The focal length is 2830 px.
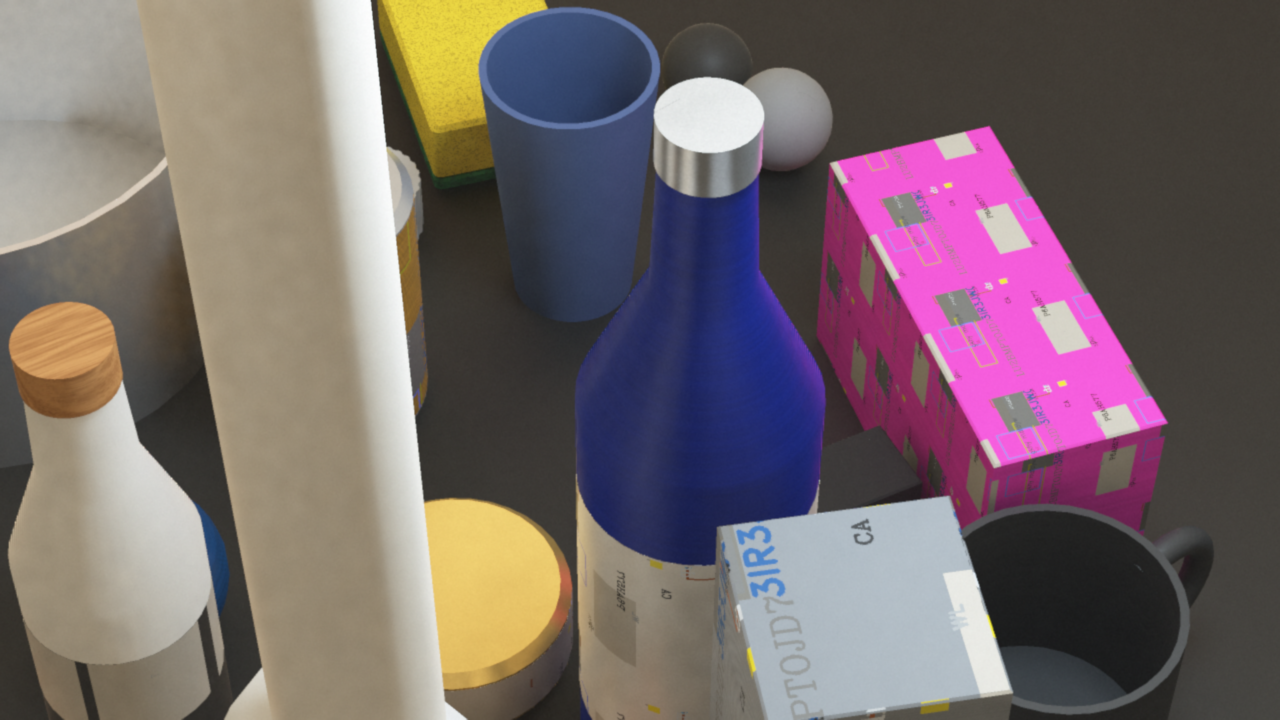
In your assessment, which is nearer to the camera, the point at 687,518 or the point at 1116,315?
the point at 687,518

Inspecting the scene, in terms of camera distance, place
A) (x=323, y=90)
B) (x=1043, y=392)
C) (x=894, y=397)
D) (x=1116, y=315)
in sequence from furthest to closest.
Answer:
(x=1116, y=315) → (x=894, y=397) → (x=1043, y=392) → (x=323, y=90)

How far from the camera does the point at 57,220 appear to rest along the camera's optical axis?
1161 millimetres

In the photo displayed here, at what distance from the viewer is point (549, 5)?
1.258 m

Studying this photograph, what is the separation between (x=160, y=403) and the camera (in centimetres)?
109.7

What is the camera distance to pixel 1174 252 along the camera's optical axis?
1.157m

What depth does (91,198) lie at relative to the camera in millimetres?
1169

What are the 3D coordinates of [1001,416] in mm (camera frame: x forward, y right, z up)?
(969, 124, -19)

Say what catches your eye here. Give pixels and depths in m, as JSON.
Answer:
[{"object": "cup", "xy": [570, 167], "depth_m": 1.055}, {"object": "bottle", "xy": [106, 541], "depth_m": 0.845}]

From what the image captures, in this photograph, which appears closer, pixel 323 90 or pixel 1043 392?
pixel 323 90

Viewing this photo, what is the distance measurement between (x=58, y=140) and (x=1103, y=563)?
1.604 ft

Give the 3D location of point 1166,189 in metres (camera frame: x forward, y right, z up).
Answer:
(1.182, 0.220, 0.071)

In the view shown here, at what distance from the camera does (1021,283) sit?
101.1 cm

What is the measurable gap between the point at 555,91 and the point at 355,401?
0.459 metres

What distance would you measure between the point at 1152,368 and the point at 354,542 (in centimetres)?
49.8

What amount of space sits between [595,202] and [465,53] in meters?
0.142

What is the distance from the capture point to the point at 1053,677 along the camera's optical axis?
3.311 ft

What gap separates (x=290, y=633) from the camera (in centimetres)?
72.9
